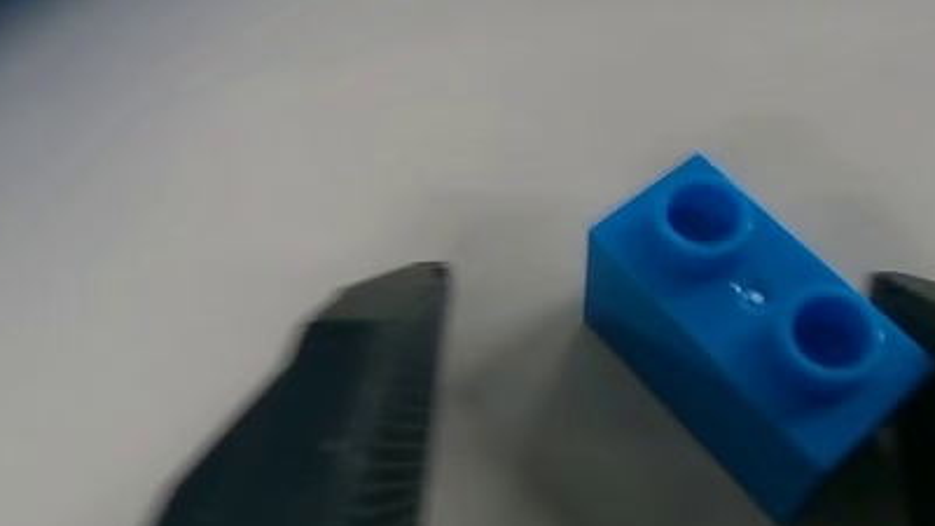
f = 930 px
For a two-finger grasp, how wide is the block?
3.2cm
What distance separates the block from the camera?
8.5cm
